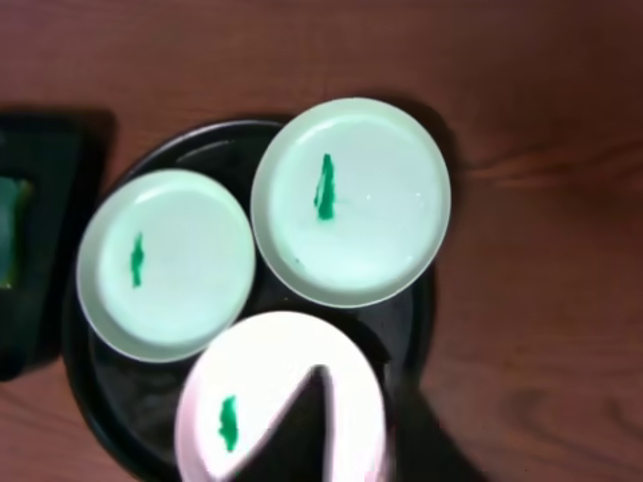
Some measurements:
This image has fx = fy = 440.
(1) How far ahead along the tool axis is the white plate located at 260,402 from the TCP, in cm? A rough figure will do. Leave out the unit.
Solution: 22
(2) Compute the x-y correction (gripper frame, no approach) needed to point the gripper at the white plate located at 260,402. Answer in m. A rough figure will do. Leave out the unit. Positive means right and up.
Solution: [-0.08, -0.23]
